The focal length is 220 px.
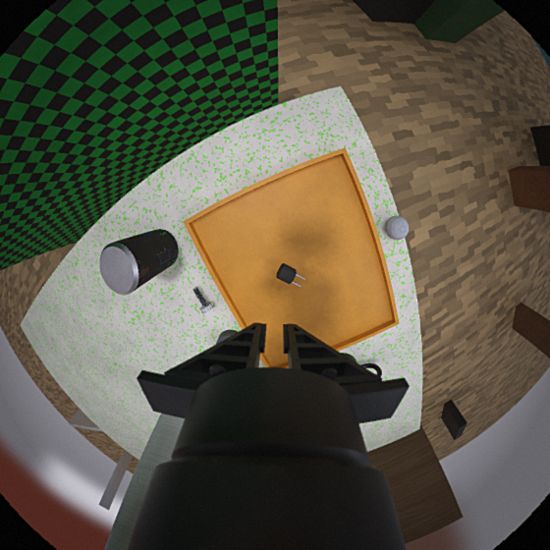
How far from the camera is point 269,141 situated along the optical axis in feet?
0.896

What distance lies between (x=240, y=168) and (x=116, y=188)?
76.2 cm

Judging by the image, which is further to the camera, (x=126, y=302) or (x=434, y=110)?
(x=434, y=110)

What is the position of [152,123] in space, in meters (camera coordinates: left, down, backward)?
(0.351, -0.435, -0.450)

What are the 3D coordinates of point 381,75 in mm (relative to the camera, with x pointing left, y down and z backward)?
(-518, -972, -649)

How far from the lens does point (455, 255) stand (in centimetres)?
92.9

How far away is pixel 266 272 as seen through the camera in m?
0.332

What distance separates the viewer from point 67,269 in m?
0.341

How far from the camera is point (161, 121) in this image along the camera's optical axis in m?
0.466

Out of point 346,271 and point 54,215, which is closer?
point 346,271

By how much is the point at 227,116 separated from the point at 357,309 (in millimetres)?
774

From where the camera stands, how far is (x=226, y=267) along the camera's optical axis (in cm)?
33.1

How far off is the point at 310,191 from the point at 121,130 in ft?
1.775

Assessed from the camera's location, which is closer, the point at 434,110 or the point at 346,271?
the point at 346,271

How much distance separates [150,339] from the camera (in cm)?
38.5

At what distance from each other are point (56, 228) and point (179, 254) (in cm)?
82.3

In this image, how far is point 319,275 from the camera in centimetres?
33.2
